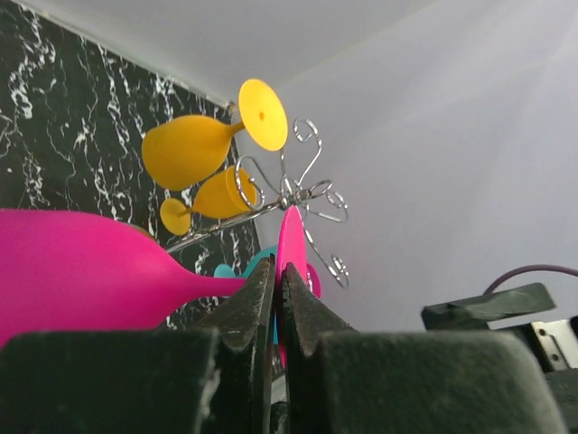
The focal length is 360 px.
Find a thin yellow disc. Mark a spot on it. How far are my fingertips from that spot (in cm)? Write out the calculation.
Where the fingertips would meet: pixel (278, 264), depth ≈ 14.9 cm
Thin yellow disc: pixel (264, 117), depth ≈ 36.9 cm
Forward = object depth - fingertip depth = 36.9 - 14.9 = 22.0 cm
Right of the fingertips ≈ -1.7 cm
Down from the fingertips ≈ -12.5 cm
Total distance = √(forward² + right² + down²) = √(22.0² + (-1.7)² + (-12.5)²) = 25.4 cm
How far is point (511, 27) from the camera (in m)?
0.70
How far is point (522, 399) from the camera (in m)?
0.03
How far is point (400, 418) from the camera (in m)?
0.03
